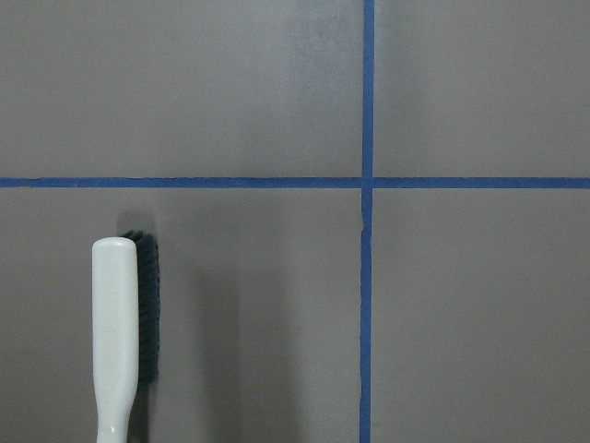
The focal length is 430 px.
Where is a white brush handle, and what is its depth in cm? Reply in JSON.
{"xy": [115, 323], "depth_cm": 36.0}
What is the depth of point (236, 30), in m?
0.417
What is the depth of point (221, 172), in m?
0.414
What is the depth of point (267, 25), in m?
0.415
